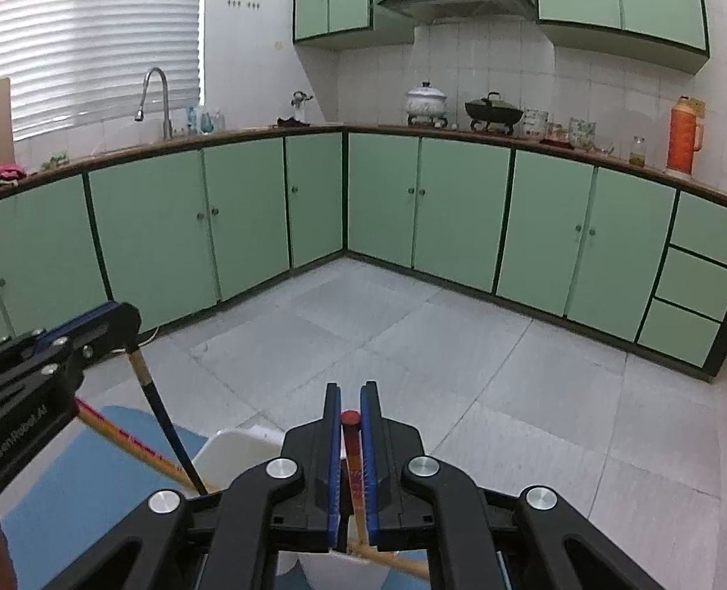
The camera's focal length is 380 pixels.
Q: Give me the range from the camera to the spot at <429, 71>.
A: About 2.06 metres.
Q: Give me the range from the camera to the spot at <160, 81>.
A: About 1.52 metres.
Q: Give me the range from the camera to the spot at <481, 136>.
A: About 1.53 metres.
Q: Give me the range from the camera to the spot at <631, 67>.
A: About 1.32 metres.
